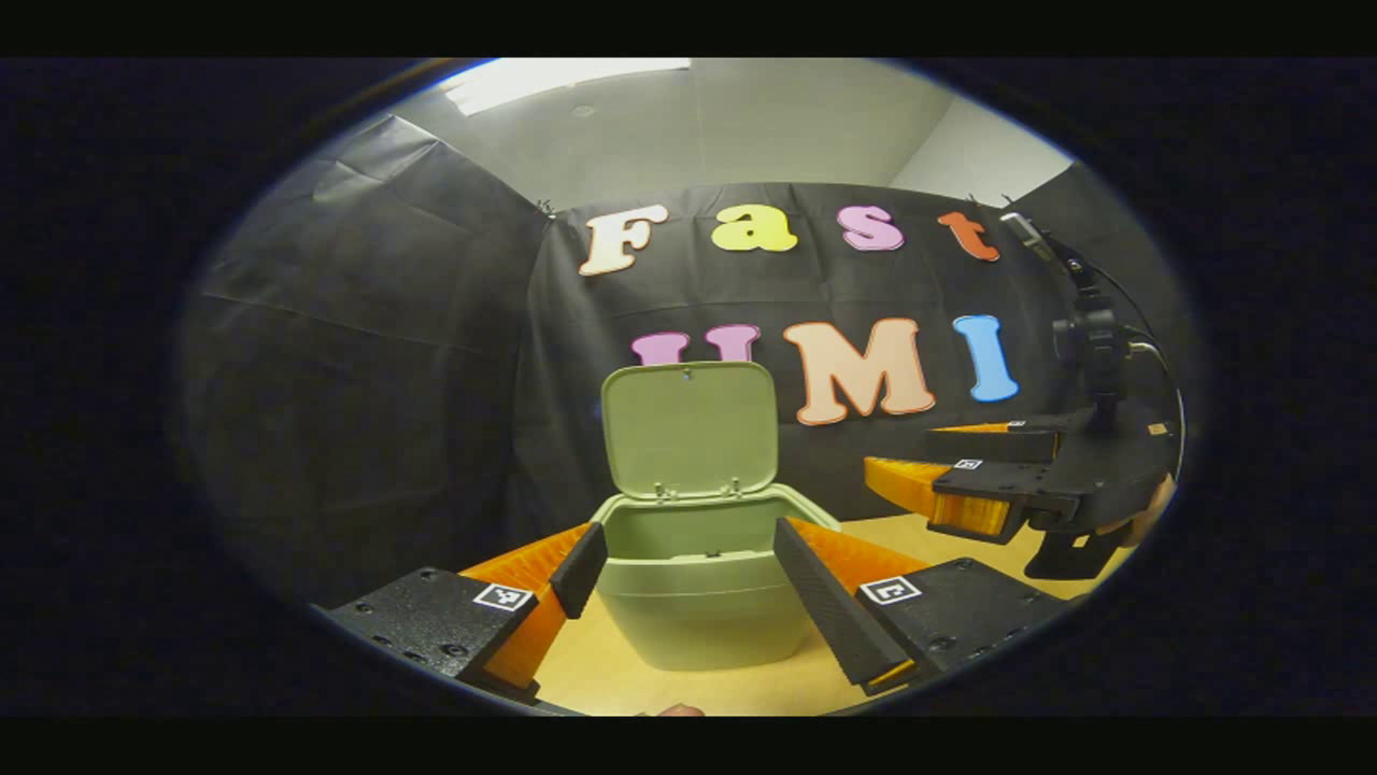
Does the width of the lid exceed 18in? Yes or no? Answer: No.
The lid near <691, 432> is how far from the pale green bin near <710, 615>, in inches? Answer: 9.1
